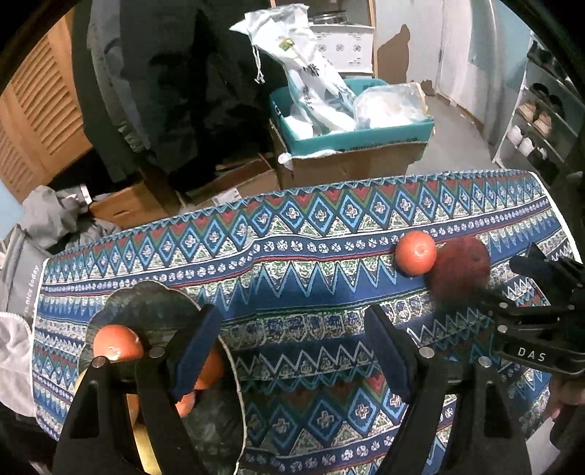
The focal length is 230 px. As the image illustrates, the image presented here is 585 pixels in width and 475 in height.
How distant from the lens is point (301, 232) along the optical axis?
23.3 centimetres

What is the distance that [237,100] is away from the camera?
0.428 meters

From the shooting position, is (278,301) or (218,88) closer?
(278,301)

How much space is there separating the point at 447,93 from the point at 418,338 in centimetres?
192.7

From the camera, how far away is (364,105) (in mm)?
403

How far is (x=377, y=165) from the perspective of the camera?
463mm

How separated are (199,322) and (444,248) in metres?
0.226

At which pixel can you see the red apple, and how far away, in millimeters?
[458, 272], 167 millimeters

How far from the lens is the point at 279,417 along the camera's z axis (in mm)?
142

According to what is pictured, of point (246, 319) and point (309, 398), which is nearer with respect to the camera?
point (309, 398)

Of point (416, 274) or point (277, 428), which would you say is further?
point (416, 274)

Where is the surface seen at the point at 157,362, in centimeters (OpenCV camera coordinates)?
(-4.9, 4.3, 6.3)

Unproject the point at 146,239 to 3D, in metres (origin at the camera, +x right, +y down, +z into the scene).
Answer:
(-0.203, -0.009, 0.270)

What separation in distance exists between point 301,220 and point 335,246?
4.6 cm

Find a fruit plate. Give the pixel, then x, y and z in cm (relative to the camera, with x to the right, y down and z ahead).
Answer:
[153, 303], at (-14.7, 6.2, 20.2)

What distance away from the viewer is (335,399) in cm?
15.4

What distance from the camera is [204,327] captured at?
0.298 ft

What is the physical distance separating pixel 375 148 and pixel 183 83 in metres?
0.429

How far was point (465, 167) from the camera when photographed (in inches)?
32.06
